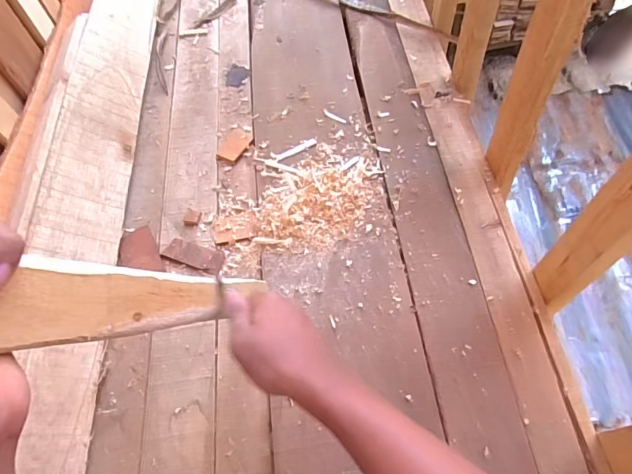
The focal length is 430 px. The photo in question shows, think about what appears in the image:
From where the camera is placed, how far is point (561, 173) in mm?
1124

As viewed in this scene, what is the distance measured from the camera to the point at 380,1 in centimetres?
91.9

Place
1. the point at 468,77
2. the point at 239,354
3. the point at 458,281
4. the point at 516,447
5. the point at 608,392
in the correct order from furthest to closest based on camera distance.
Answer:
the point at 608,392 → the point at 468,77 → the point at 458,281 → the point at 516,447 → the point at 239,354

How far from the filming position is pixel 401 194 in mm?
654

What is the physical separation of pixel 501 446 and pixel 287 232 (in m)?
0.38

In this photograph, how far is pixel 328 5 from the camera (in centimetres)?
91.9

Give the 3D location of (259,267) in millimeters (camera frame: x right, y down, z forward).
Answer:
(-80, 44, 613)

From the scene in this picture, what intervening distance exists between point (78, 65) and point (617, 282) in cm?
122.2

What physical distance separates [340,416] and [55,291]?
0.693 feet

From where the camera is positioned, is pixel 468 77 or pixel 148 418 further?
pixel 468 77

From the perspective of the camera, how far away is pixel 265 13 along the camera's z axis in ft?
3.02

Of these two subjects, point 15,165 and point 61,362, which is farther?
point 15,165

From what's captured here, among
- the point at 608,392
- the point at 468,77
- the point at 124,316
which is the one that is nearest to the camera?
the point at 124,316

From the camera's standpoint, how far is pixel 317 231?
2.064 feet

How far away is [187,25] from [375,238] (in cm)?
64.9

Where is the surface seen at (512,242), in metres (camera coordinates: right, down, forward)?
(0.278, 0.007, 0.612)

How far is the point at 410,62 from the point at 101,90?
0.55 meters

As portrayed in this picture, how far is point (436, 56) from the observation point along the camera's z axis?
825 millimetres

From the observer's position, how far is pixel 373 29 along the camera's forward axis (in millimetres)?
864

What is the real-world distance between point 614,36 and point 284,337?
1439mm

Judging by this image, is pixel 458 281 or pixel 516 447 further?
pixel 458 281

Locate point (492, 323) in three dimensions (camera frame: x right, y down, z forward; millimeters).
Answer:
(226, 111, 553)

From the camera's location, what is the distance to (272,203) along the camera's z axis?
655 mm
